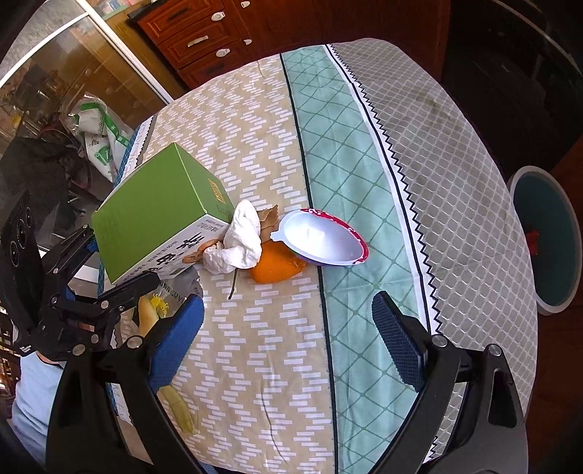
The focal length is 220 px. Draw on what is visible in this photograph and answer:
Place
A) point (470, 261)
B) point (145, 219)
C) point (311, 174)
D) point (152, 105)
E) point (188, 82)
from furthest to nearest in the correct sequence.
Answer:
1. point (188, 82)
2. point (152, 105)
3. point (311, 174)
4. point (470, 261)
5. point (145, 219)

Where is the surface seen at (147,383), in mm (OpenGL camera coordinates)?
(-44, -46, -48)

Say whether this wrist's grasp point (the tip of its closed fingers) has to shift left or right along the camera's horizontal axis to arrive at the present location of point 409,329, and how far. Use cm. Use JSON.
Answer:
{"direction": "right", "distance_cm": 4.8}

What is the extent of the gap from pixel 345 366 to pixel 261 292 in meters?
0.099

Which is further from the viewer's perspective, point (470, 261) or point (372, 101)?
point (372, 101)

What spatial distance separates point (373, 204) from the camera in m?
0.190

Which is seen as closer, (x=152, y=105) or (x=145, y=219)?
(x=145, y=219)

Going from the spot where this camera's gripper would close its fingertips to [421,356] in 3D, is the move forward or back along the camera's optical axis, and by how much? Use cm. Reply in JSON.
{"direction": "back", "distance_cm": 6.8}

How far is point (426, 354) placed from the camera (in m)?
0.062

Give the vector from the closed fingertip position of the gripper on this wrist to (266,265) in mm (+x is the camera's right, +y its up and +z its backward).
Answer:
(-19, 12, -50)

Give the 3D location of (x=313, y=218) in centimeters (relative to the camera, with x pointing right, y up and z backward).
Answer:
(2.1, 1.4, -18.6)

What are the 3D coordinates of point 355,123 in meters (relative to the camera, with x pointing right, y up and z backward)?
(0.076, 0.125, -0.221)

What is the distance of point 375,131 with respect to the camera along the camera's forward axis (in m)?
0.211

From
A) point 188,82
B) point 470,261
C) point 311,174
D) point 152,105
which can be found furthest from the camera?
point 188,82

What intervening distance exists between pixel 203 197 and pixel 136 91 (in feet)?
3.372

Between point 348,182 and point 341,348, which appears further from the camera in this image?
point 348,182

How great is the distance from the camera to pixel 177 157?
12.8cm

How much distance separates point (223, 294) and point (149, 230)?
0.103m

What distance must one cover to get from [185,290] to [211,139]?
20.1 cm

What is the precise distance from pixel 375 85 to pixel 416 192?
164 millimetres

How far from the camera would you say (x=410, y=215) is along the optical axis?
178mm

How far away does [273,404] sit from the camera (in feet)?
0.522

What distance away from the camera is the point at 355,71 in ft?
0.815

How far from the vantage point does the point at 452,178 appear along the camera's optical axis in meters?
0.173

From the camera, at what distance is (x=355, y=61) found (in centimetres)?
25.9

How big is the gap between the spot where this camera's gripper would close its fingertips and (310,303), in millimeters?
57

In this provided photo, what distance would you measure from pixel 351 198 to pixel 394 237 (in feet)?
0.174
